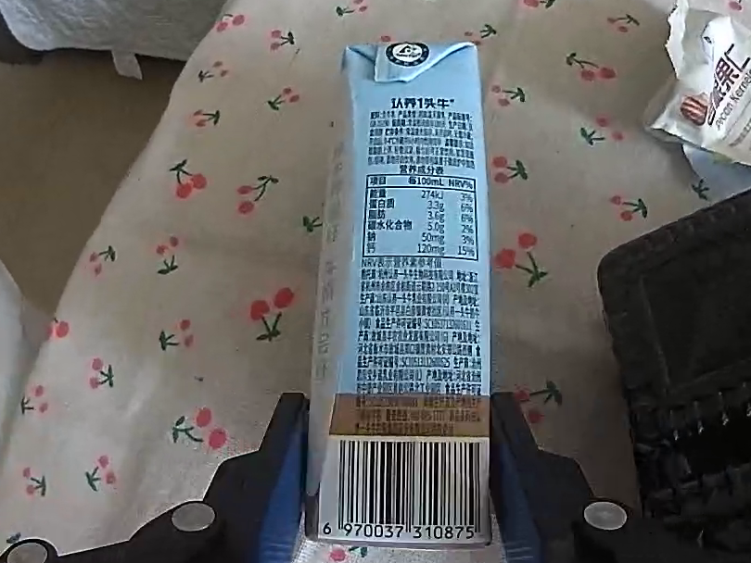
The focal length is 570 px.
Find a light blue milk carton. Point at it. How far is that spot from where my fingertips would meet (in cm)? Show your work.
Where the fingertips would meet: at (405, 422), depth ≈ 12.9 cm
Light blue milk carton: at (398, 418), depth ≈ 10.3 cm
Forward = object depth - fingertip depth = 10.3 - 12.9 = -2.6 cm
Right of the fingertips ≈ -0.1 cm
Down from the fingertips ≈ -0.8 cm
Distance = √(forward² + right² + down²) = √((-2.6)² + (-0.1)² + (-0.8)²) = 2.7 cm
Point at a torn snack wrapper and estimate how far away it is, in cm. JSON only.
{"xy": [738, 100], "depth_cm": 17.2}
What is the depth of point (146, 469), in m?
0.15
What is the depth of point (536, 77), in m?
0.19
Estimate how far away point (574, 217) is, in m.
0.17
